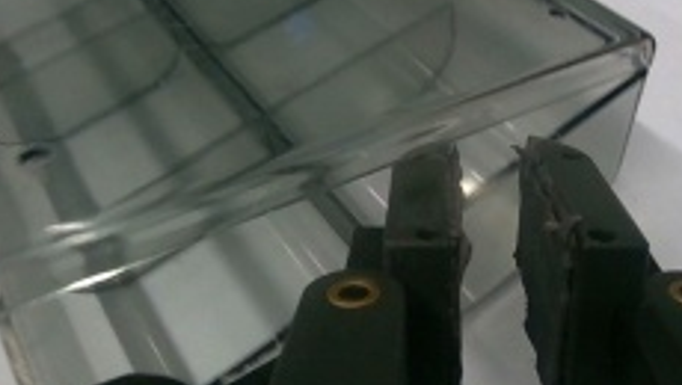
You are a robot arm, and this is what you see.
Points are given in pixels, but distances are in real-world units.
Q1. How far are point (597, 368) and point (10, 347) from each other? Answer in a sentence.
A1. Taking depth into account, point (597, 368) and point (10, 347) are 5.3 in apart.

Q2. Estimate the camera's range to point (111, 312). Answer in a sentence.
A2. Point (111, 312) has a depth from the camera of 6.2 in.

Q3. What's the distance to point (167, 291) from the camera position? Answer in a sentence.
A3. Point (167, 291) is at a depth of 6.4 in.

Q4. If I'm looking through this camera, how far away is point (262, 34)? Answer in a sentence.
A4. In camera coordinates, point (262, 34) has a depth of 8.4 in.

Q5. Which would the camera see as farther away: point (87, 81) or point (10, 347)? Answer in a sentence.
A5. Between point (87, 81) and point (10, 347), the more distant from the lens is point (87, 81).

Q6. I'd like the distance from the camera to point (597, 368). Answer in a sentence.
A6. The camera sees point (597, 368) at a depth of 3.0 in.

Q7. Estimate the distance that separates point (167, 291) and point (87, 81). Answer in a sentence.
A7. As the crow flies, point (167, 291) to point (87, 81) is 3.5 in.

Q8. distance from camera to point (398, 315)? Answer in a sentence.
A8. Point (398, 315) has a depth from the camera of 2.7 in.

